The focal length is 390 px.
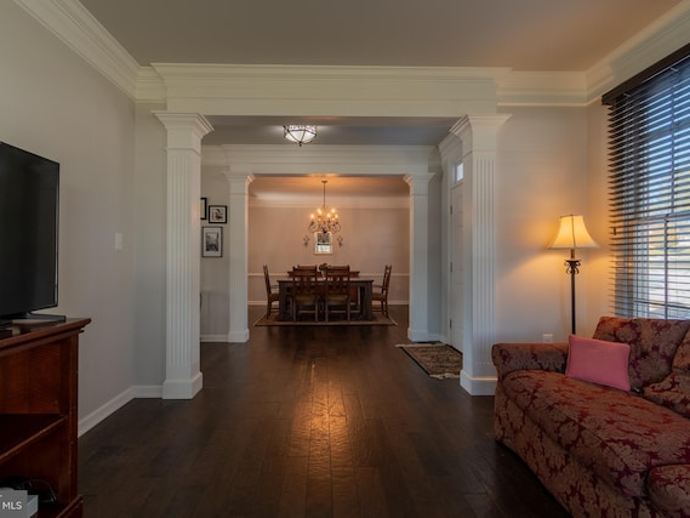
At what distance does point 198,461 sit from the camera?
85.5 inches

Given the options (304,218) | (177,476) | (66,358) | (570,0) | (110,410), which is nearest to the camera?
(66,358)

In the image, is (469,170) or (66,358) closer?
(66,358)

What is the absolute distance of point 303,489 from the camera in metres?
1.93

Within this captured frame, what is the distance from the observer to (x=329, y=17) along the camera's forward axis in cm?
252

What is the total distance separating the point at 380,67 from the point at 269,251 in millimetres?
6966

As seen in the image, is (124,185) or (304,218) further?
(304,218)

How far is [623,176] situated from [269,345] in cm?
415

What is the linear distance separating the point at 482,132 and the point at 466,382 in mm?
2148

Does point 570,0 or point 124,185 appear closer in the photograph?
point 570,0

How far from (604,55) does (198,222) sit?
3.56 m

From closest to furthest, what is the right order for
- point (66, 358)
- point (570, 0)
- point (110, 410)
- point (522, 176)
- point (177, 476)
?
point (66, 358), point (177, 476), point (570, 0), point (110, 410), point (522, 176)

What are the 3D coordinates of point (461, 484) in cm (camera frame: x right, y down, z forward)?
(59, 114, 200)

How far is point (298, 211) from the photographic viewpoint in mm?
9628

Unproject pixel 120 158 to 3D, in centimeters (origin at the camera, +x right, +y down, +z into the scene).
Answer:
(-177, -79, 301)

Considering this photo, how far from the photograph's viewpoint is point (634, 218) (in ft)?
9.51

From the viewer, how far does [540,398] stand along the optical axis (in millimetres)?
2000

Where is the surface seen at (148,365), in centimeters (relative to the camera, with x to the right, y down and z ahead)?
(-165, 90, 321)

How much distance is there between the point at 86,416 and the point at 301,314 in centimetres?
491

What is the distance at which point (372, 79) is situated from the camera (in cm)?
322

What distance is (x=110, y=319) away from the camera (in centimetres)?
286

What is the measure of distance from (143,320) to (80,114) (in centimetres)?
163

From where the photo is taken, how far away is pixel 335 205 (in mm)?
9607
